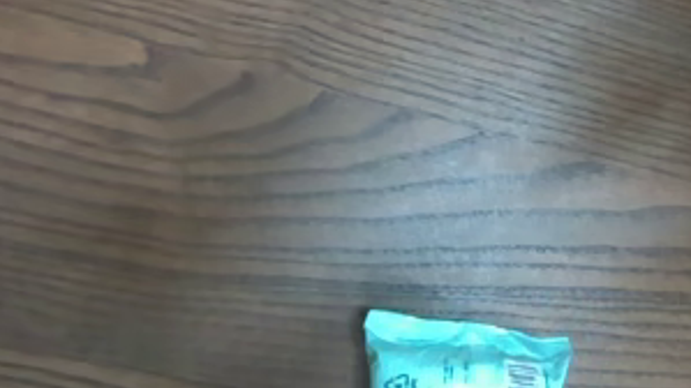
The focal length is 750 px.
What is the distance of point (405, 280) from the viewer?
0.989ft

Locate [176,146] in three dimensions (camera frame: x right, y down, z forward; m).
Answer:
(-0.063, -0.017, 0.302)

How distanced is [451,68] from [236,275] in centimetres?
11.9

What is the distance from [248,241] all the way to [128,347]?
0.06 m

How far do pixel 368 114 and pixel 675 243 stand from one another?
14.2 centimetres

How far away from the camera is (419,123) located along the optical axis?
30.5 cm

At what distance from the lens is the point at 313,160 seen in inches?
11.94

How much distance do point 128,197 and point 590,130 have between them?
0.19 metres

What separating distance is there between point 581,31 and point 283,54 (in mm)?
122

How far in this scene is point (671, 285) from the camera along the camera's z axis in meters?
0.30

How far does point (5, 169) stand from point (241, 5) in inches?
4.19

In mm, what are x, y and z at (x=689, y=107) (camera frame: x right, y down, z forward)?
(148, -38, 309)

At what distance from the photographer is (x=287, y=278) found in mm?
300

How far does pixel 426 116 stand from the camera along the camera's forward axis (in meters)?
0.31

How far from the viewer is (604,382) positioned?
30.1 centimetres

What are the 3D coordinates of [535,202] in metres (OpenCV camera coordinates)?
(0.079, 0.003, 0.305)

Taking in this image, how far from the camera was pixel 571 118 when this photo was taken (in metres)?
0.31

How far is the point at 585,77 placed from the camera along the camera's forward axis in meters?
0.31
